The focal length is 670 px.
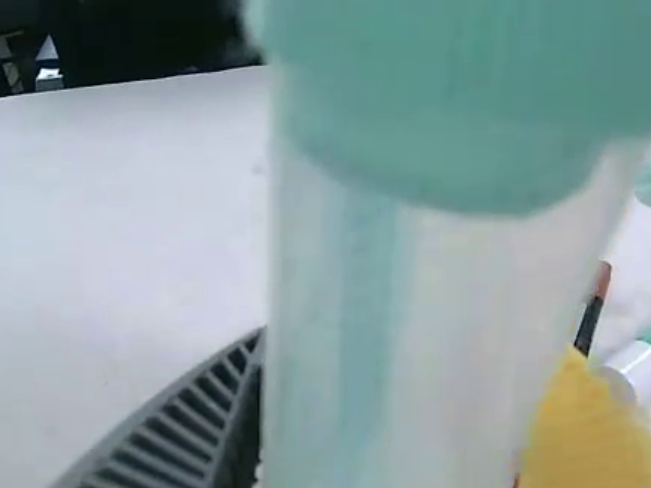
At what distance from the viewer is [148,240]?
342 millimetres

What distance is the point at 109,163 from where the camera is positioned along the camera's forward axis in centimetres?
39.1

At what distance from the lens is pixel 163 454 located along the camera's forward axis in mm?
95

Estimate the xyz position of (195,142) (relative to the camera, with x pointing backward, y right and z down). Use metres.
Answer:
(-0.405, -0.079, -0.061)

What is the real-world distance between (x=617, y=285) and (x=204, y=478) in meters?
0.269

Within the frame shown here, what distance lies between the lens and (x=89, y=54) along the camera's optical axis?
628 mm

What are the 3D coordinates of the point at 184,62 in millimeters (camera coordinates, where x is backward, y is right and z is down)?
(-626, -132, -170)

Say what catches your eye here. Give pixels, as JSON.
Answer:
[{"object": "pencil", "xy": [588, 307]}]

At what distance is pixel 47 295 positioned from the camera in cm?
31.6

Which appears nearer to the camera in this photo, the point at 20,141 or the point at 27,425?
the point at 27,425

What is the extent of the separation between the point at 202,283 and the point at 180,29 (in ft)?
1.177

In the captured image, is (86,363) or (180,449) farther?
(86,363)

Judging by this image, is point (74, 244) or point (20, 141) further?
point (20, 141)

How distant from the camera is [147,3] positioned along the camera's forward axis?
582 millimetres

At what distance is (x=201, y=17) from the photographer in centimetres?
59.0

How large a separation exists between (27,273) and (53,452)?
103 millimetres

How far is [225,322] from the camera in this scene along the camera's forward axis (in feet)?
0.991

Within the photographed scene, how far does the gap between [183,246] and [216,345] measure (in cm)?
6.7
